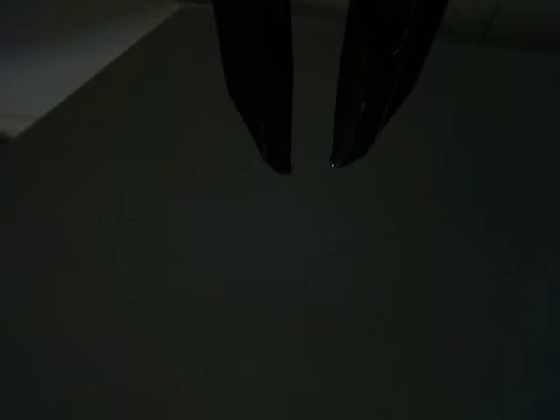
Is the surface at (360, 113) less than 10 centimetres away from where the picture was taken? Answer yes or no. yes
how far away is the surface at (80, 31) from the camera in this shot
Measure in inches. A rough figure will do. 33 inches or so.
